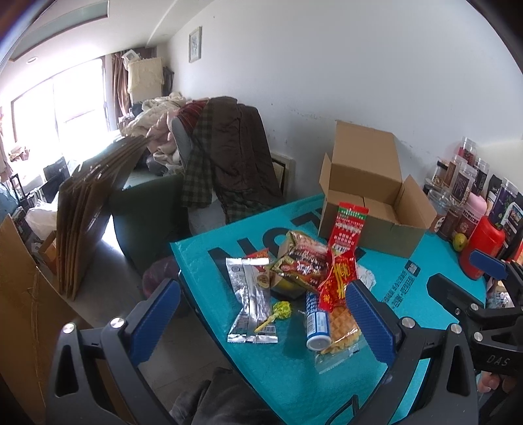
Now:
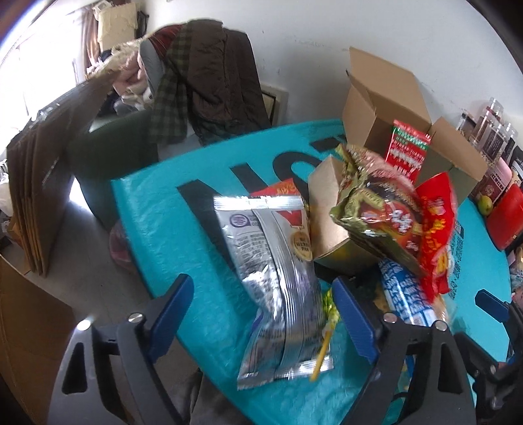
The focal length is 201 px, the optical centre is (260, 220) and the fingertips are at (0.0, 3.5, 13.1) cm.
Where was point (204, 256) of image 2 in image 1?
[220, 283]
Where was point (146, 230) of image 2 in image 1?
[192, 271]
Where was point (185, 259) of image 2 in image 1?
[210, 284]
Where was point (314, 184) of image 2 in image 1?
[280, 251]
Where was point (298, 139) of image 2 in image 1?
[283, 218]
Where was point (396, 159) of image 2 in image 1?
[341, 229]
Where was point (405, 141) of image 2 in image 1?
[346, 216]
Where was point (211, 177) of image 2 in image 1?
[226, 246]
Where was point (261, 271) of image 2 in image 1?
[242, 289]
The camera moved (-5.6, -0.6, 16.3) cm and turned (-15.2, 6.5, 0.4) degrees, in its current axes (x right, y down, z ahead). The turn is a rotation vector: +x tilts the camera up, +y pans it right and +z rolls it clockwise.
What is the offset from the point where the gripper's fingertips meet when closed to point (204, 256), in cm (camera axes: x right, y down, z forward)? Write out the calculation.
In image 1: (220, 283)
Lens distortion: too large to triangulate
Depth by eye: about 14.3 cm
Right of the camera: about -4.2 cm
Down from the camera: about 2.7 cm
Offset = (right, down, depth) - fingertips = (-4.2, 2.7, 14.3) - (0.0, 3.5, 13.1) = (-4.2, -0.8, 1.2) cm
Between the fingers? maybe
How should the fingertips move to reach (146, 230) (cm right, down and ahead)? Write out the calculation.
In image 1: (192, 271)
Lens distortion: too large to triangulate
Depth by eye: about 14.3 cm
Right of the camera: about -9.2 cm
Down from the camera: about 0.8 cm
Offset = (right, down, depth) - fingertips = (-9.2, 0.8, 14.3) - (0.0, 3.5, 13.1) = (-9.2, -2.7, 1.2) cm
Between the fingers? no
